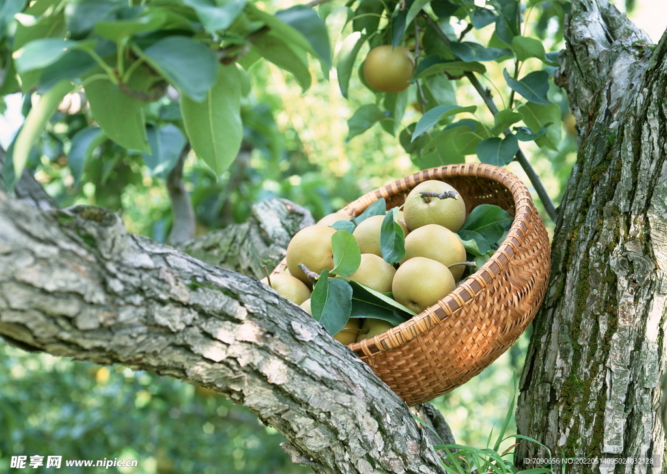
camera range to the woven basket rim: 104 cm
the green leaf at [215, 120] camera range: 95 cm
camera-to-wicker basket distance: 105 cm
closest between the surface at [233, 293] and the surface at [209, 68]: the surface at [209, 68]
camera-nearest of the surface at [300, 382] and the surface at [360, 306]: the surface at [300, 382]
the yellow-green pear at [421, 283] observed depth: 107 cm
